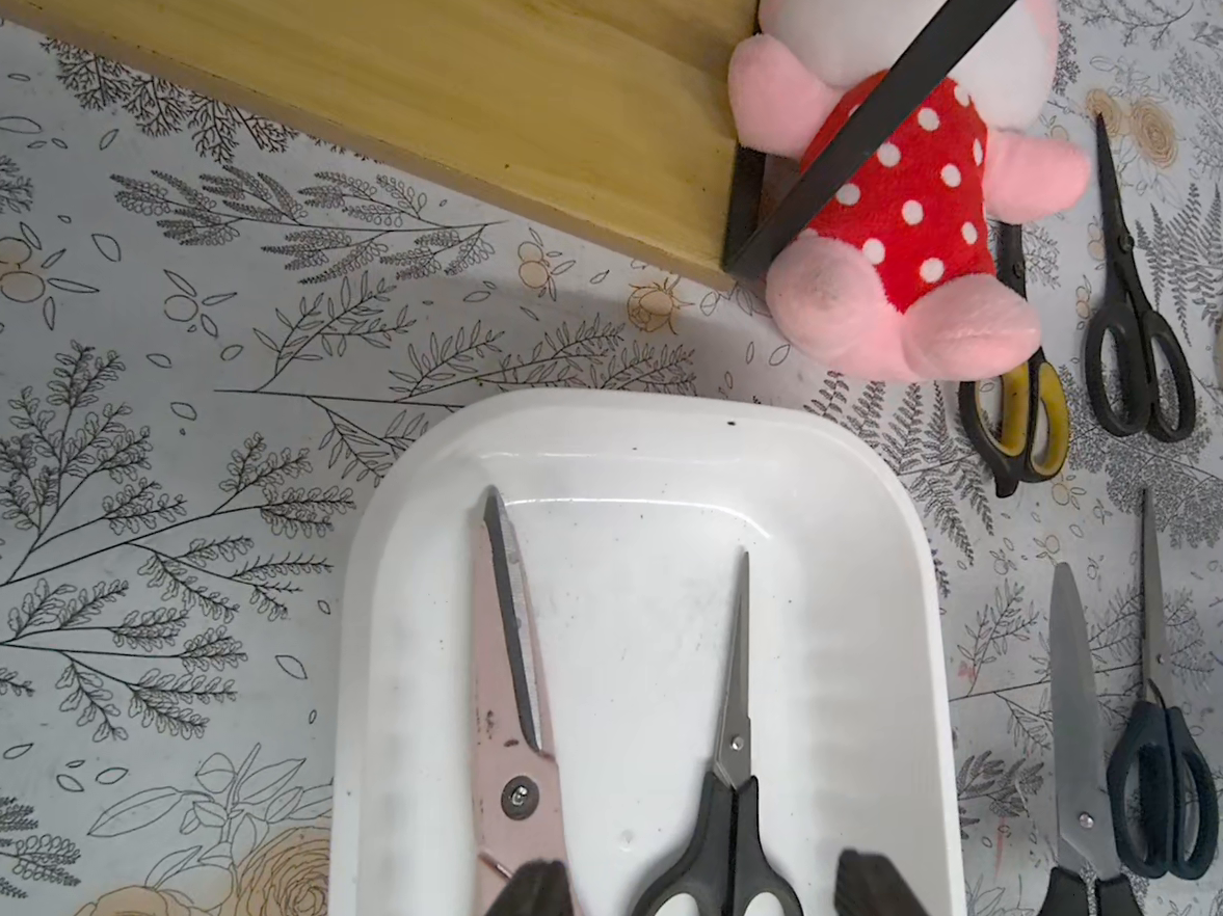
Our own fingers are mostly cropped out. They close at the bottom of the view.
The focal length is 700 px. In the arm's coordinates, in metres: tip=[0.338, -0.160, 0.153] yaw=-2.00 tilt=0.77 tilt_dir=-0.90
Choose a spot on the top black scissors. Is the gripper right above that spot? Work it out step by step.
Top black scissors: at (1141, 337)
Spot straight below the gripper: (522, 750)
Error right in the image ~ 0.313 m
Error up in the image ~ 0.176 m
Image right, in the arm's axes = (cos(yaw), sin(yaw)) = (cos(-2.00), sin(-2.00)) = (-0.416, -0.909)
Image up, in the arm's axes = (-sin(yaw), cos(yaw)) = (0.909, -0.416)
Move = error right * image right + error up * image up = 0.313 * (-0.416, -0.909) + 0.176 * (0.909, -0.416) = (0.030, -0.358) m
Goal = tip + move = (0.338, -0.160) + (0.030, -0.358) = (0.368, -0.518) m
Distance to move = sqrt(0.030**2 + (-0.358)**2) = 0.359 m
Lined up (within 0.02 m)? 0.359 >= 0.02, so no
